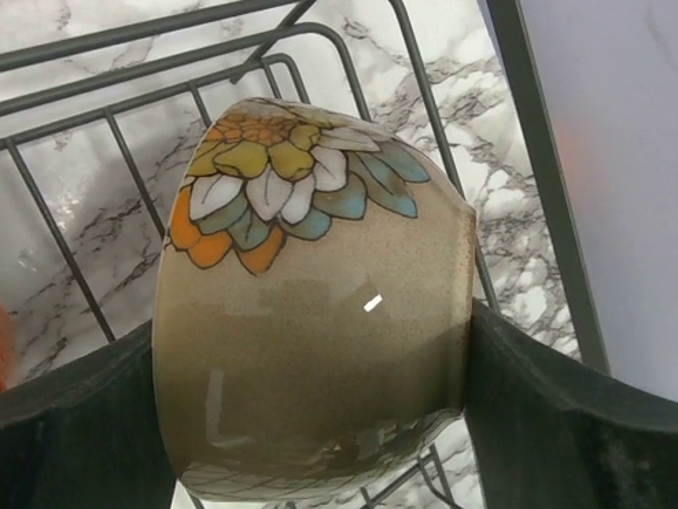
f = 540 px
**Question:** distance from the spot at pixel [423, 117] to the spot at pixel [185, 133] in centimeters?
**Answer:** Approximately 12.3 centimeters.

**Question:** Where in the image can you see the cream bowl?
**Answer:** [320, 346]

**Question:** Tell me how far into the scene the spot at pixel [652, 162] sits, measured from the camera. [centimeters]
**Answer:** About 28.9 centimeters from the camera.

